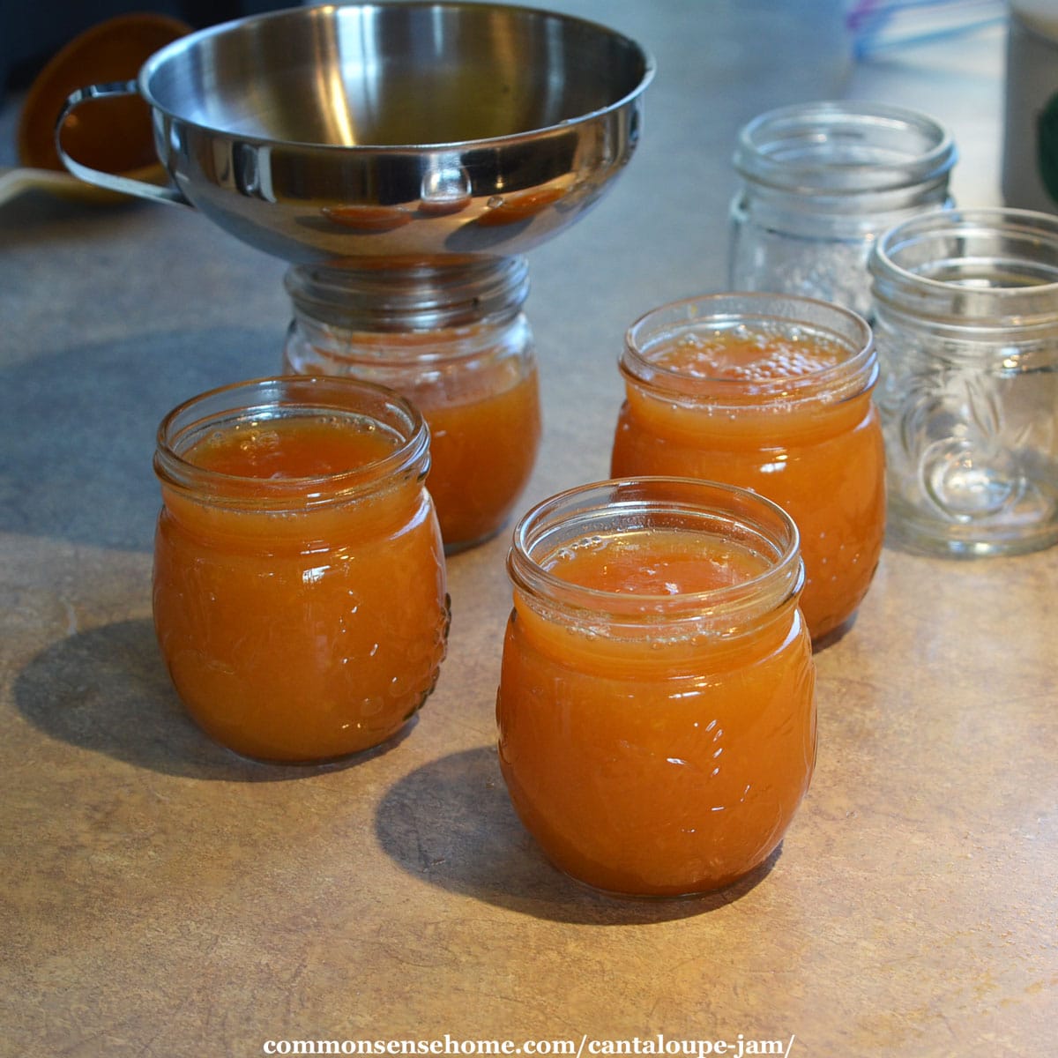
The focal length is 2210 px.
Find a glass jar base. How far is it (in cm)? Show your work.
Pixel: (689, 894)
Edge pixels: (555, 868), (769, 873)
Size in the image = sqrt((769 - 555)^2 + (873 - 868)^2) = 214 px
True size: about 5.1 cm
Distance = focal length * true size / size in the image = 2210 * 5.1 / 214 = 52.7 cm
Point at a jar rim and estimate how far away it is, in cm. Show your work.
Pixel: (636, 517)
Edge pixels: (513, 540), (799, 555)
Size in the image = sqrt((799 - 513)^2 + (555 - 540)^2) = 286 px
True size: about 6.8 cm
Distance = focal length * true size / size in the image = 2210 * 6.8 / 286 = 52.5 cm
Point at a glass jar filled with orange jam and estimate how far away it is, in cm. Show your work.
Pixel: (655, 684)
Edge pixels: (655, 478), (658, 894)
Size in the image = sqrt((658 - 655)^2 + (894 - 478)^2) = 416 px
True size: about 9.6 cm
Distance = focal length * true size / size in the image = 2210 * 9.6 / 416 = 51.0 cm
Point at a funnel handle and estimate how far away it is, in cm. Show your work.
Pixel: (110, 176)
Edge pixels: (72, 92), (169, 204)
Size in the image = sqrt((169 - 72)^2 + (204 - 92)^2) = 148 px
True size: about 4.4 cm
Distance = focal length * true size / size in the image = 2210 * 4.4 / 148 = 65.7 cm
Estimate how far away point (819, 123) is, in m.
0.837
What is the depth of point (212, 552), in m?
0.551
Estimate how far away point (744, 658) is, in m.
0.504
